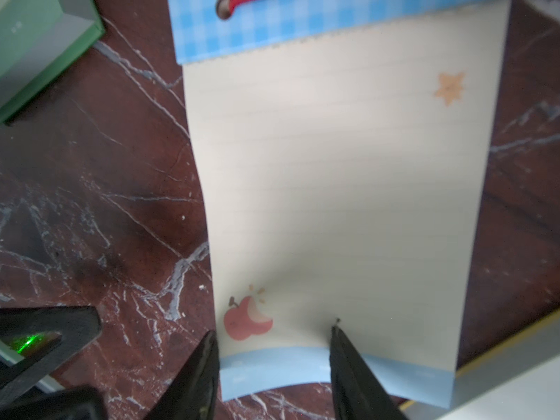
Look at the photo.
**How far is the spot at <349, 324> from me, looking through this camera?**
About 98 millimetres.

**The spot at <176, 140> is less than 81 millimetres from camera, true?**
No.

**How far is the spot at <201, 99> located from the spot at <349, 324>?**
Close to 103 millimetres.

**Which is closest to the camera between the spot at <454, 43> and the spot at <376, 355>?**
The spot at <454, 43> is nearer.

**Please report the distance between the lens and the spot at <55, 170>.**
126 millimetres from the camera.

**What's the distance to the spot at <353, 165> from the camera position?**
I'd say 83 millimetres.

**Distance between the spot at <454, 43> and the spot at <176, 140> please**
~105 millimetres

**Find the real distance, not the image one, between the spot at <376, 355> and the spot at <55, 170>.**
About 182 millimetres, straight-line.

